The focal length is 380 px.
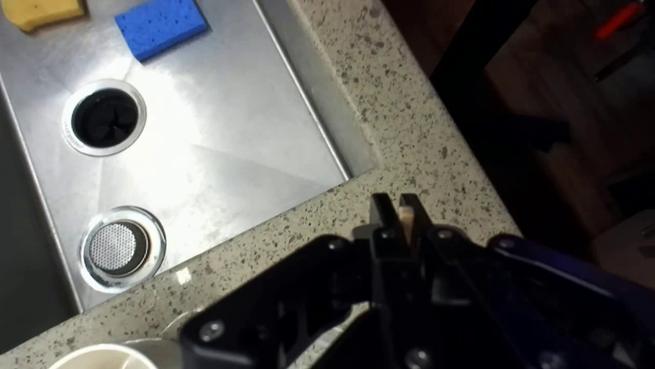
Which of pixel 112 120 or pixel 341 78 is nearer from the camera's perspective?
pixel 341 78

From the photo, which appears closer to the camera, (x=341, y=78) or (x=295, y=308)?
(x=295, y=308)

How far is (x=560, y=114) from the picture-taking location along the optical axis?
51.43 inches

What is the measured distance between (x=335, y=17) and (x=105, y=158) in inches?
14.35

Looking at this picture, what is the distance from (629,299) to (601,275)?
0.43 inches

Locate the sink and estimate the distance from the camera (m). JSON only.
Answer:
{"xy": [235, 103], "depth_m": 0.540}

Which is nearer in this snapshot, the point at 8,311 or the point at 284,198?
the point at 8,311

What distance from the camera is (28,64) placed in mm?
538

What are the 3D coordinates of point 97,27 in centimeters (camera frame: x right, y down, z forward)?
(-34.4, -23.3, 55.7)

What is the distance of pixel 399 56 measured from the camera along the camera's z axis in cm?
39.2

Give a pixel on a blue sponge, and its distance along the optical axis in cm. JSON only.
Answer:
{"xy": [161, 27], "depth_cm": 54.0}

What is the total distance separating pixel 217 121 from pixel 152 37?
0.153 metres

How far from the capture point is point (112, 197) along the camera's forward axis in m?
0.503

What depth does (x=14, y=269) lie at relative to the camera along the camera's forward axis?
1.311ft

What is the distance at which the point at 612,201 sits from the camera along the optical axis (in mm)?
1245

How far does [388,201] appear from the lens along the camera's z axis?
0.522 feet

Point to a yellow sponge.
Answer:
(43, 13)

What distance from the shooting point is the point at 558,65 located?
1.346 m

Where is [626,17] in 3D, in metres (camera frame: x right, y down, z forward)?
(0.485, -0.274, 0.615)

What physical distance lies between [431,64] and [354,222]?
3.692ft
